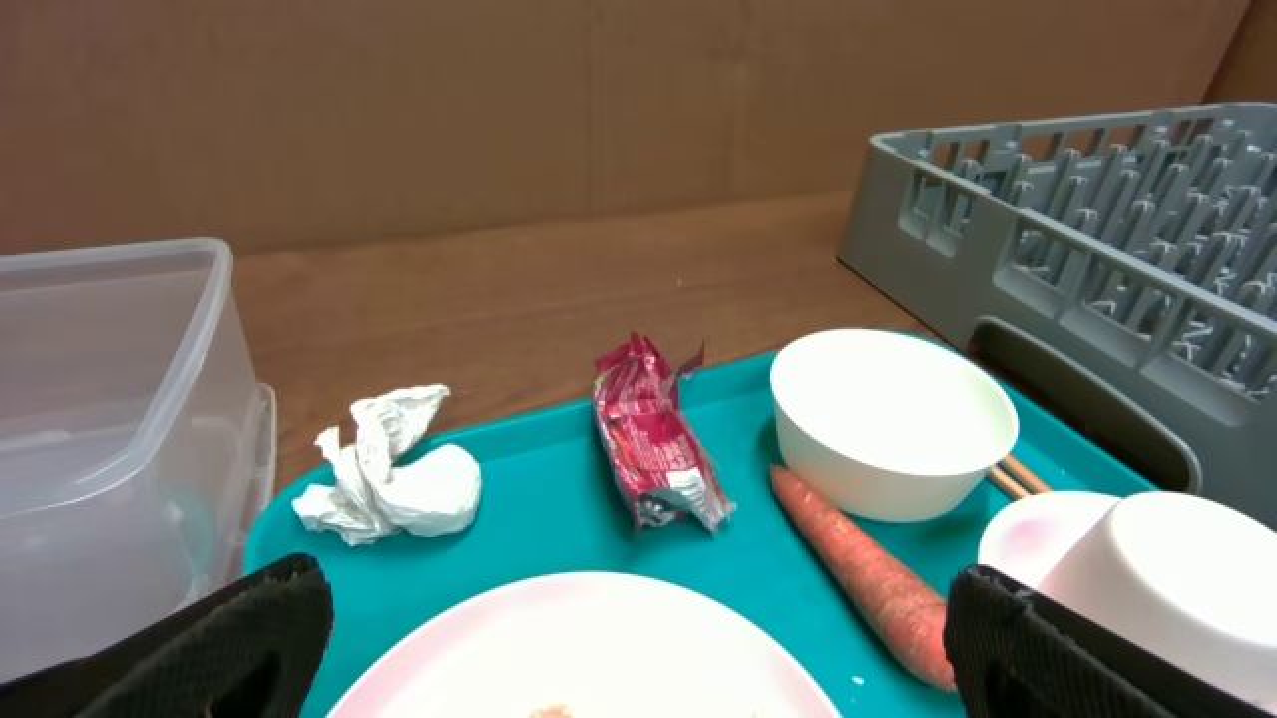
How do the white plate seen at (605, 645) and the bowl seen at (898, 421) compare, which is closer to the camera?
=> white plate
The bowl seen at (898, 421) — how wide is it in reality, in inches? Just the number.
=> 4.5
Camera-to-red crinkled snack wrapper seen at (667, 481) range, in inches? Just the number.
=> 12.7
